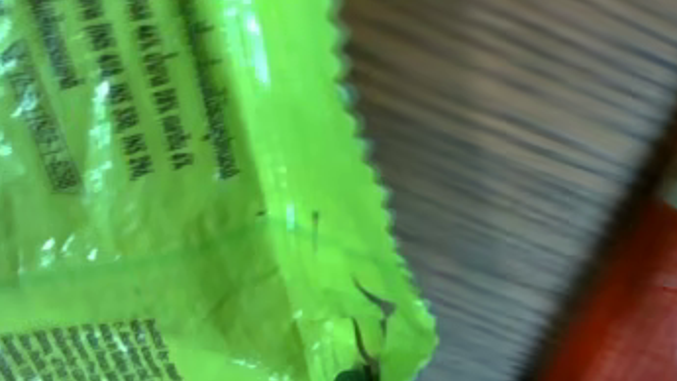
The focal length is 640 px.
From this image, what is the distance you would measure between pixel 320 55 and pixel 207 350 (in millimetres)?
52

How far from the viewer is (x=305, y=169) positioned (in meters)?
0.098

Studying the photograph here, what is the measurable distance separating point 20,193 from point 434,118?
0.062m

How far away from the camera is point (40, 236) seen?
9.9cm

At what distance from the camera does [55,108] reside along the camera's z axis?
9.2cm

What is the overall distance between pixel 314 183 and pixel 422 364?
39 millimetres

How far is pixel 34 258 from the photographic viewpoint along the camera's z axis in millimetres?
100

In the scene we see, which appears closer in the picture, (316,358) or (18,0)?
(18,0)

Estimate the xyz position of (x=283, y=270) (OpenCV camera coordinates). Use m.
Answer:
(-0.009, 0.013, 0.103)

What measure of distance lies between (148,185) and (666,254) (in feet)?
0.262

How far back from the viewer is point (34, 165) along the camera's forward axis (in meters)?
0.095

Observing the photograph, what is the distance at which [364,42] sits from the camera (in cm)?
9.2

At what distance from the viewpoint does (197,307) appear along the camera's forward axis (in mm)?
104

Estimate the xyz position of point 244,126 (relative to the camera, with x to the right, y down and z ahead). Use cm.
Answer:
(-1.4, -0.9, 9.5)

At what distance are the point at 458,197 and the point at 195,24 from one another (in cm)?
4.7

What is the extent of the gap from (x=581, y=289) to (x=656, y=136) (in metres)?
0.029

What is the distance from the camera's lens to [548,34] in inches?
3.58

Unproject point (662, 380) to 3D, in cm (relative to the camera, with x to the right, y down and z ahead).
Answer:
(5.3, 3.1, 10.1)

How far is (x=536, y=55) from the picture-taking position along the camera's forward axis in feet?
0.302
